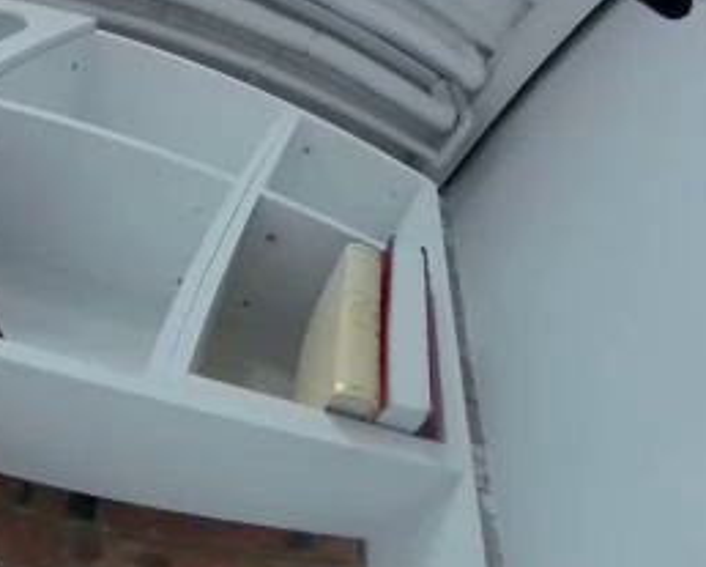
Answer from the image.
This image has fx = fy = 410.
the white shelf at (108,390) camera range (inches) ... 12.0
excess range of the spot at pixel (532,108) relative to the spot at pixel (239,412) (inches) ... 42.2
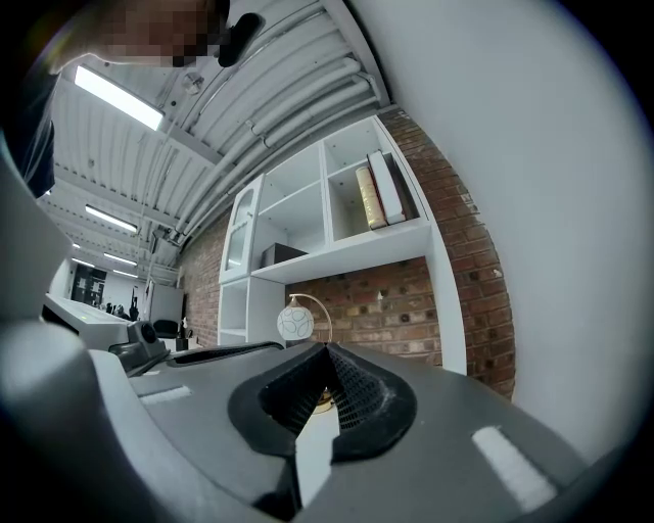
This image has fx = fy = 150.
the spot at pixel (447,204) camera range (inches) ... 23.1
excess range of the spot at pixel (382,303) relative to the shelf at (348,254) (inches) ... 5.3
